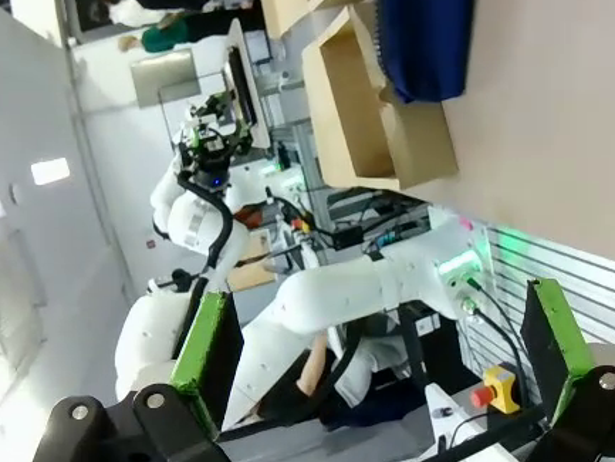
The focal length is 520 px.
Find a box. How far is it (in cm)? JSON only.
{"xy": [414, 151], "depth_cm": 64.0}
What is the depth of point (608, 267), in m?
0.621
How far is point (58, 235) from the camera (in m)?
3.731
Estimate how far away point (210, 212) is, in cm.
109.1
